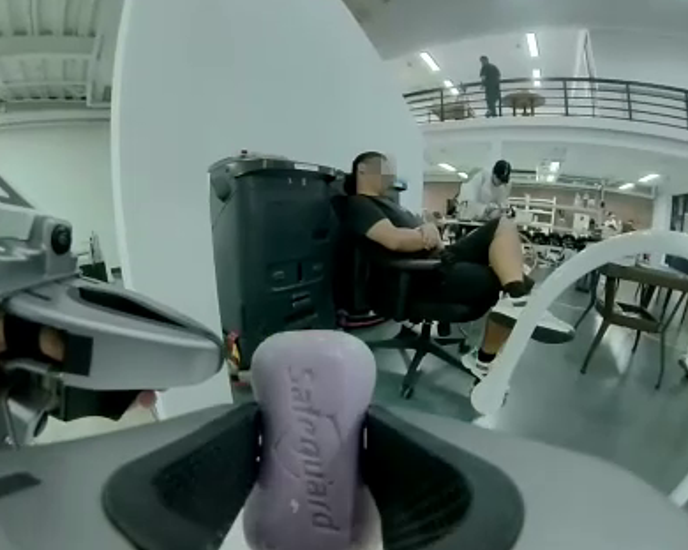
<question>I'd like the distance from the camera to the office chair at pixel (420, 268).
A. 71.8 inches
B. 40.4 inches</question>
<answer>B. 40.4 inches</answer>
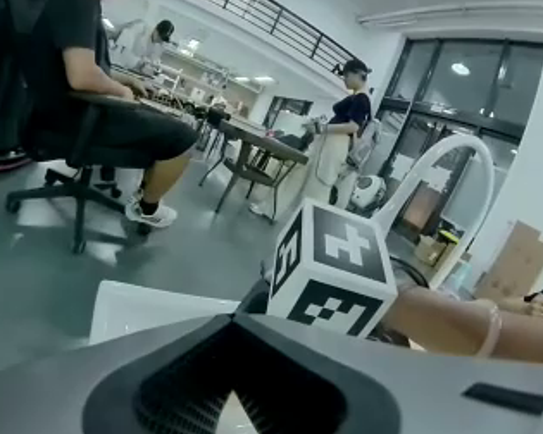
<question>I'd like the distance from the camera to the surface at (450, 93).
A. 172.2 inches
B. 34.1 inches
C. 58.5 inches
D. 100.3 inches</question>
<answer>A. 172.2 inches</answer>
